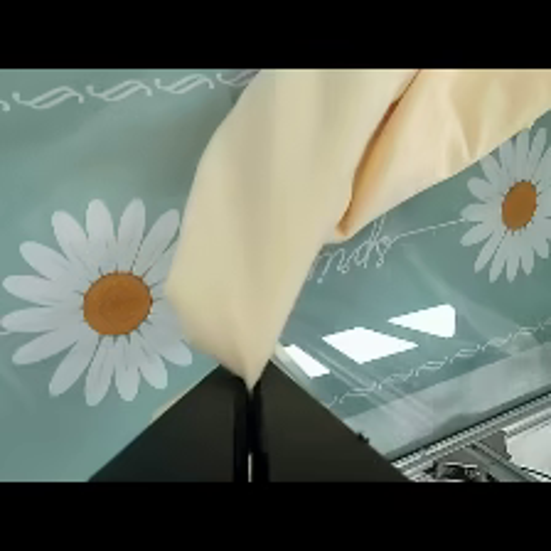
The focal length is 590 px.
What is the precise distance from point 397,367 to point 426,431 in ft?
0.234

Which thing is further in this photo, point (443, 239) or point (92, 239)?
point (443, 239)

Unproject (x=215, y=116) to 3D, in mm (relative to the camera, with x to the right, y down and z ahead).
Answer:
(-23, -93, 325)

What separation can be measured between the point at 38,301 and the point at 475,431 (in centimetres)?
36.7

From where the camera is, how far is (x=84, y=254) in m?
0.310

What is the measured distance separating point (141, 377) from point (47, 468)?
0.071 metres

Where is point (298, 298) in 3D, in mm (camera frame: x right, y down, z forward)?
(27, 9, 383)

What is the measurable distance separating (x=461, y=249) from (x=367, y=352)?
0.341ft

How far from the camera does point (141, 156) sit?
31.1 centimetres

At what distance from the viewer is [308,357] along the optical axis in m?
0.399

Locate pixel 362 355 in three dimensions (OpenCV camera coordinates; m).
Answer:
(0.075, 0.050, 0.420)

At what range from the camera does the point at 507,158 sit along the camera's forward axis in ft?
1.436

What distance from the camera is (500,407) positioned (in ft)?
1.669

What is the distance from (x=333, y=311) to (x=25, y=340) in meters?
0.194

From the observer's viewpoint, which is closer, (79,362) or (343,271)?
(79,362)

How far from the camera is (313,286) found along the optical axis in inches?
15.16

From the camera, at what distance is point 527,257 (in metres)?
0.472

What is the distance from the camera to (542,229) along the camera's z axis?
1.557 ft

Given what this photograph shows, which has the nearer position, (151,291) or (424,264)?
(151,291)

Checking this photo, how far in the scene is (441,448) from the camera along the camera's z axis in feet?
1.546

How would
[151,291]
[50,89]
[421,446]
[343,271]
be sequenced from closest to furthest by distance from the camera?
[50,89]
[151,291]
[343,271]
[421,446]

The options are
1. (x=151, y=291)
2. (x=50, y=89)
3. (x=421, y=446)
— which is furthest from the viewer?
(x=421, y=446)

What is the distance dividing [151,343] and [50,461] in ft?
0.281
